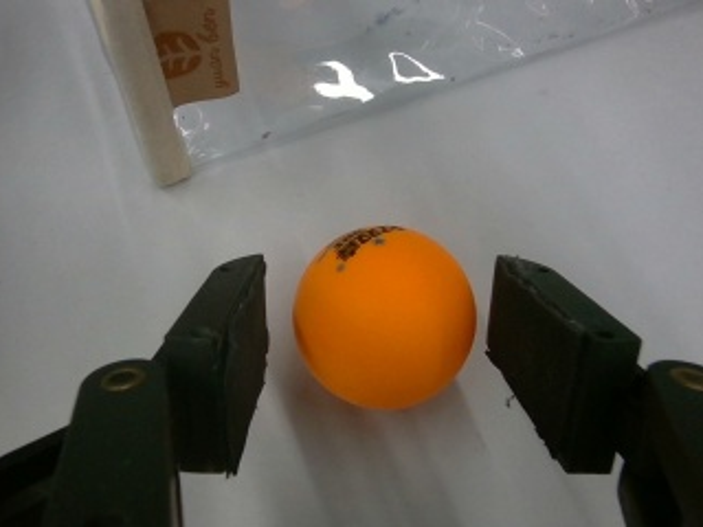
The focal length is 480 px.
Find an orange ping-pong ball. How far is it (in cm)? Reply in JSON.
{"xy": [385, 317], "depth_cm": 8.9}
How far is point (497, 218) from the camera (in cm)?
13.8
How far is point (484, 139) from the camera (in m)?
0.147
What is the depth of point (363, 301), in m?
0.090
